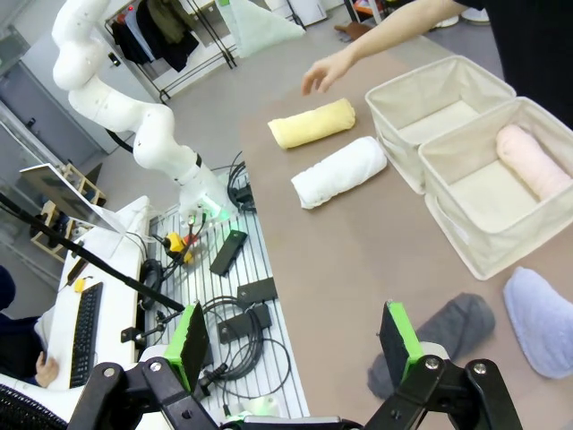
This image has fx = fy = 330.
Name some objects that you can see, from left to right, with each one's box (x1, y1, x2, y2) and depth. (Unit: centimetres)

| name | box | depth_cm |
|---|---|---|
| black keyboard | [70, 283, 103, 388] | 94.6 |
| black jacket | [111, 22, 150, 64] | 324.7 |
| black jacket | [136, 0, 199, 72] | 361.3 |
| light green cloth | [216, 0, 305, 57] | 69.8 |
| yellow rolled towel | [269, 99, 355, 149] | 83.0 |
| white rolled towel | [291, 136, 387, 210] | 67.3 |
| beige fabric bin | [365, 56, 516, 194] | 71.7 |
| dark gray towel | [368, 293, 495, 399] | 39.9 |
| beige fabric bin | [419, 98, 573, 280] | 53.5 |
| pink rolled towel | [496, 125, 573, 201] | 50.3 |
| light blue towel | [504, 267, 573, 379] | 32.7 |

